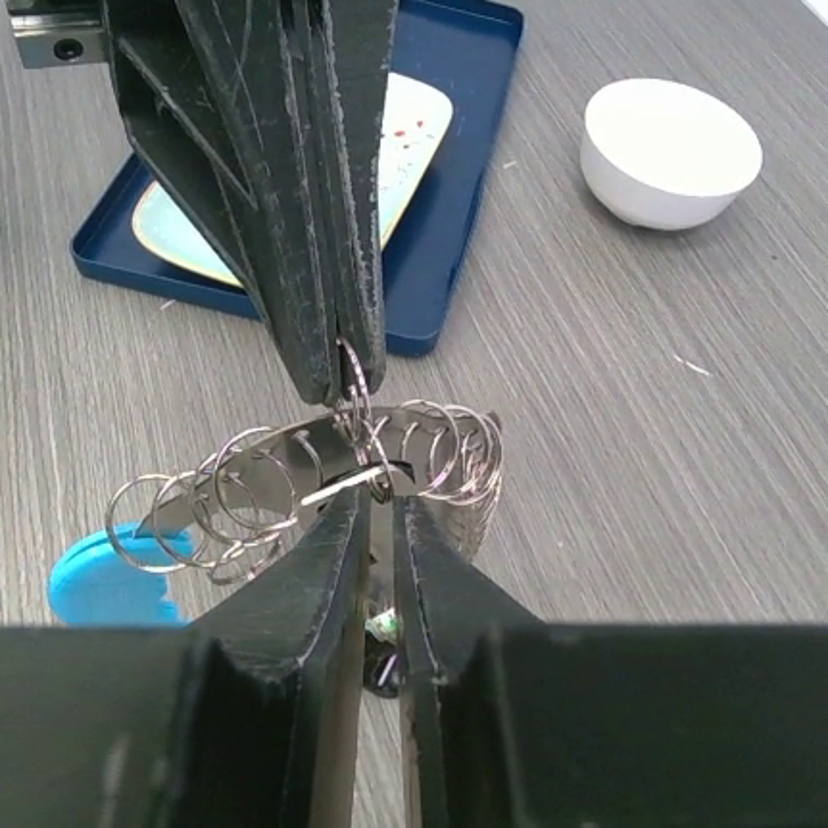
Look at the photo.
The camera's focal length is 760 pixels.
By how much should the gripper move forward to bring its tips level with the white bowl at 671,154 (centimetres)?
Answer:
37
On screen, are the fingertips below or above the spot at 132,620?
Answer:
above
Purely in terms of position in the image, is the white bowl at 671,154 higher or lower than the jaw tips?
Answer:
higher
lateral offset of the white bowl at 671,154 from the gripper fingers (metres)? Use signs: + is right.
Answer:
+0.18
